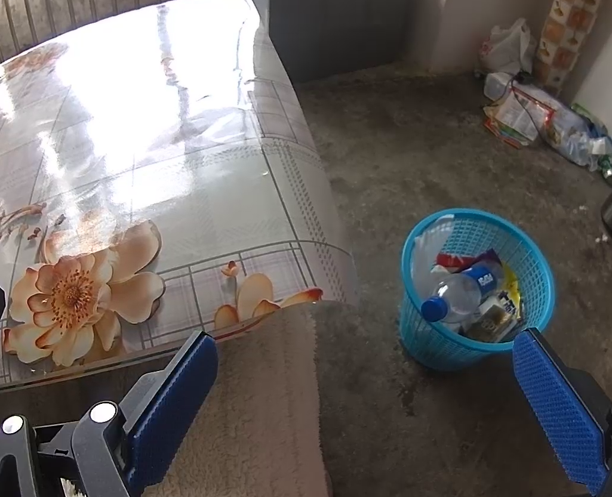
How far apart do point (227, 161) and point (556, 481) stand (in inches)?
29.38

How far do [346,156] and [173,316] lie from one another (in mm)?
859

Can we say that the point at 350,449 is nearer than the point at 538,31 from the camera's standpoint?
Yes

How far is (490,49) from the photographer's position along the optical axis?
1.146 meters

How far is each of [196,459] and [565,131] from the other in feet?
4.395

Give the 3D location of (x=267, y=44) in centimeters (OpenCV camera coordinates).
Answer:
(-5.4, -24.2, 39.2)

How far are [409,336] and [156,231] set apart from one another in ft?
1.653

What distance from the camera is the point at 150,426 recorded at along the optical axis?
0.072 meters

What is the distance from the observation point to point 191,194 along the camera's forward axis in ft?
0.757

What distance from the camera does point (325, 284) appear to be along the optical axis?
0.201m

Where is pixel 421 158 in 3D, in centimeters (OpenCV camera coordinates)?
(32.0, -25.3, 97.3)

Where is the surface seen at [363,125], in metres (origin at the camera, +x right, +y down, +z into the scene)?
(0.168, -0.371, 1.059)

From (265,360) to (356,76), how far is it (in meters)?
1.238

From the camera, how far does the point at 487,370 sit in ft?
2.022

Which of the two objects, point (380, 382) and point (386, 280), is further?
point (386, 280)

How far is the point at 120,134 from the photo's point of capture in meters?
0.275

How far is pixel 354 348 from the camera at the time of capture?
660 millimetres

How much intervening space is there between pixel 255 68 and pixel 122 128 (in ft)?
0.486

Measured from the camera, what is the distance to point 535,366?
0.268ft

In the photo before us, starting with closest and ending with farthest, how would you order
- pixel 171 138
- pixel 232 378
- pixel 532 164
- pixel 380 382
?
pixel 232 378
pixel 171 138
pixel 380 382
pixel 532 164

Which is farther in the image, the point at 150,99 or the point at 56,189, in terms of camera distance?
the point at 150,99

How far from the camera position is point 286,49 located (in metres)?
1.070

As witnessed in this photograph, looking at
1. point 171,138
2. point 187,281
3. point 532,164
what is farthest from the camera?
point 532,164
